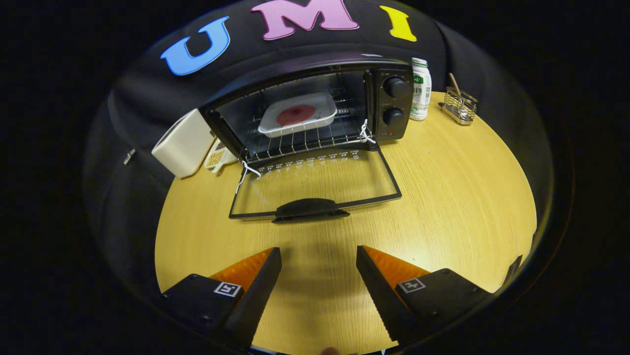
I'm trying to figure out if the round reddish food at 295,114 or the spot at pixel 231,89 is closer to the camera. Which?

the spot at pixel 231,89

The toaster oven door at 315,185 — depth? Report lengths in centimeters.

about 28.5 centimetres

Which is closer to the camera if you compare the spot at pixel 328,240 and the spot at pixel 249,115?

the spot at pixel 328,240

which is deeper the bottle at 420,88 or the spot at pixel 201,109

the bottle at 420,88

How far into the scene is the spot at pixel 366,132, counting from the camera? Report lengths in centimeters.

about 24.3 centimetres

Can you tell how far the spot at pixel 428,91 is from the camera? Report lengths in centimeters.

about 24.5 centimetres

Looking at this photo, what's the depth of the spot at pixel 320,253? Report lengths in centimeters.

about 21.5 centimetres

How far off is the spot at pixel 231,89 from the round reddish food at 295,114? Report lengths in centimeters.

about 13.7 centimetres

